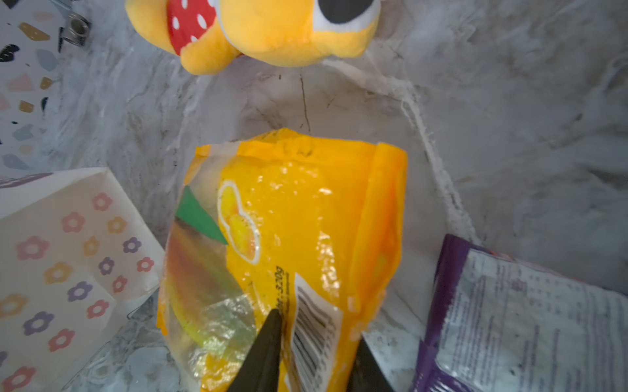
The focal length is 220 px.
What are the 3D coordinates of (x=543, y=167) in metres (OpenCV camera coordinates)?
(0.124, -0.014, 0.116)

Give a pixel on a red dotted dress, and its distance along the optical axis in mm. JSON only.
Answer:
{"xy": [190, 21], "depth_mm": 176}

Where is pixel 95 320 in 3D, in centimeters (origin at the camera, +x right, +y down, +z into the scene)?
(-17.6, 9.7, 17.9)

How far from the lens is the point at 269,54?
0.14m

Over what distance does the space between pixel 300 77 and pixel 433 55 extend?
0.10 m

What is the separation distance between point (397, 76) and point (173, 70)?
271mm

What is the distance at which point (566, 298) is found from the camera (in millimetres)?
94

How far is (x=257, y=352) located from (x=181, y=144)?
0.24m

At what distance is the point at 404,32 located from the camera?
0.16 meters

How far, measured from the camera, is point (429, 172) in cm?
13.9

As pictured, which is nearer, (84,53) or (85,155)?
(85,155)

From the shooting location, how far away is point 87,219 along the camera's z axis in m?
0.17

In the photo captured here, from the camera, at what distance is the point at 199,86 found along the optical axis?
0.814 ft

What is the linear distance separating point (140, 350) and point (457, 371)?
30.0 centimetres

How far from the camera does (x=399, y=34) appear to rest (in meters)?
0.16

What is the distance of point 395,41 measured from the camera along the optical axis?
15.8 cm

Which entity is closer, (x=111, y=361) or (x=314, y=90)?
(x=314, y=90)

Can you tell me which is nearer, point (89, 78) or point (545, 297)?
point (545, 297)
